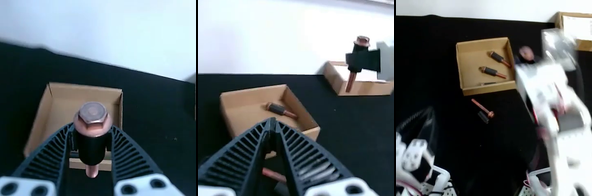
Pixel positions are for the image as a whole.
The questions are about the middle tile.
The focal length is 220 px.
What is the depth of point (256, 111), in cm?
48.5
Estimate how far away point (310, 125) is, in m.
0.46
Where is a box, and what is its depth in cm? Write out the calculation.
Pixel: (238, 112)
Endpoints: (221, 109), (308, 112)
Apparent span = √((308 − 221)² + (112 − 109)²) = 87 px
Real span ≈ 18.0 cm
Distance from the camera = focal length × real span ÷ apparent span = 220 × 18.0 ÷ 87 = 45.5 cm
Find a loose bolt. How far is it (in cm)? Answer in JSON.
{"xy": [273, 174], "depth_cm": 37.2}
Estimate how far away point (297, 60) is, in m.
0.66
